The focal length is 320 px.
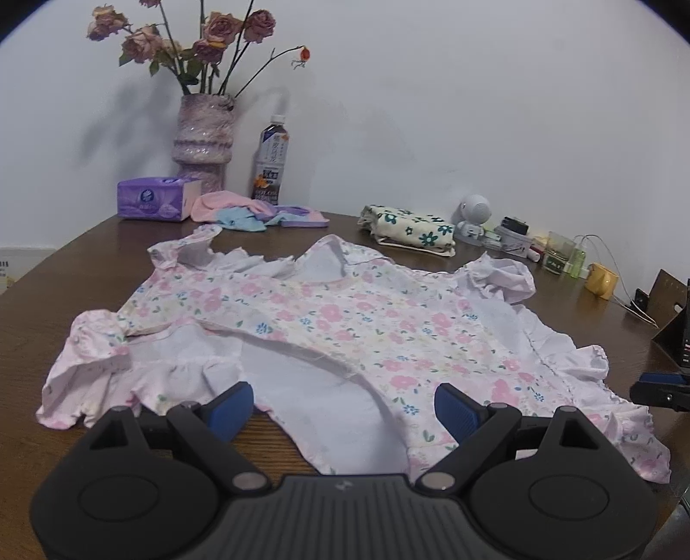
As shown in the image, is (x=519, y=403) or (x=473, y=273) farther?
(x=473, y=273)

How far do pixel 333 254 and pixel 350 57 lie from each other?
555 millimetres

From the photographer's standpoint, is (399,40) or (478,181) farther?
(478,181)

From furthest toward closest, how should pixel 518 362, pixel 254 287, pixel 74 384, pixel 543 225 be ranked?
1. pixel 543 225
2. pixel 254 287
3. pixel 518 362
4. pixel 74 384

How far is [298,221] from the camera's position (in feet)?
1.843

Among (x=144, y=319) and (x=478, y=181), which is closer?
(x=144, y=319)

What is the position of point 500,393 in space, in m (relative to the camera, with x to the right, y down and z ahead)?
(0.117, 0.062, 0.216)

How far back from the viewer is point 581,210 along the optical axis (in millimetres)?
860

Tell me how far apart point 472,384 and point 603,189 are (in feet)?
3.823

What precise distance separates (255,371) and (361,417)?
0.077 metres

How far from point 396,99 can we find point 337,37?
0.218m

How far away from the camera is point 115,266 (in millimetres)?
303

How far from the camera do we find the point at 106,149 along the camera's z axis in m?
0.562

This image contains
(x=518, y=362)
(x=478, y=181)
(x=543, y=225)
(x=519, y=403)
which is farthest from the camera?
(x=543, y=225)

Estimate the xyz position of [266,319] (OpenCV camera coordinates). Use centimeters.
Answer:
(-5.9, 0.5, 23.8)

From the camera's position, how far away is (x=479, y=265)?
452 mm

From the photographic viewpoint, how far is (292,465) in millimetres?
154

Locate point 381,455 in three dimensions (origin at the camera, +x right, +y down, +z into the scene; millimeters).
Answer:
(21, 82, 170)

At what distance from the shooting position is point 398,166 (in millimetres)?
732

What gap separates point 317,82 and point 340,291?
1.878 ft

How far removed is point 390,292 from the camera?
36.5cm

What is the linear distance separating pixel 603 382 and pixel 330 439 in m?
0.341

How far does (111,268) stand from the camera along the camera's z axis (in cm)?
29.6
